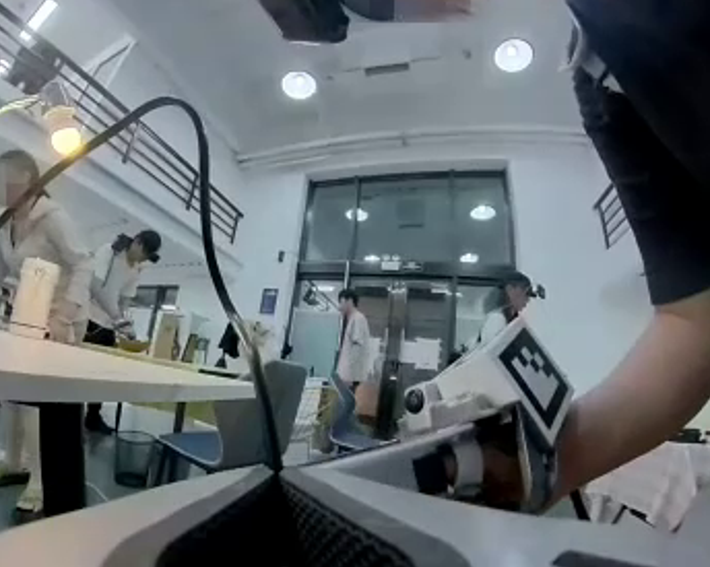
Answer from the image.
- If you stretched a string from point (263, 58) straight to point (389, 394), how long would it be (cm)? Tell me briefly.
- From point (263, 58) to point (389, 394) it is 526 cm.
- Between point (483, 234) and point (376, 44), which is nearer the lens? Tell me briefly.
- For point (376, 44) versus point (483, 234), closer to the camera is point (376, 44).
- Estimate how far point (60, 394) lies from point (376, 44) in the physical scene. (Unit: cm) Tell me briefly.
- Point (60, 394) lies at a distance from point (376, 44) of about 486 cm.
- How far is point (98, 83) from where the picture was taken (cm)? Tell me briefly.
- The camera is separated from point (98, 83) by 243 cm.
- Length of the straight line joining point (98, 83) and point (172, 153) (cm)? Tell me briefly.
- The distance separating point (98, 83) and point (172, 153) is roughly 137 cm.
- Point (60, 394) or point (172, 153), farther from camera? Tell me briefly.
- For point (60, 394) versus point (172, 153), the deeper object is point (172, 153).
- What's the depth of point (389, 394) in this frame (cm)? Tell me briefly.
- In camera coordinates, point (389, 394) has a depth of 432 cm.
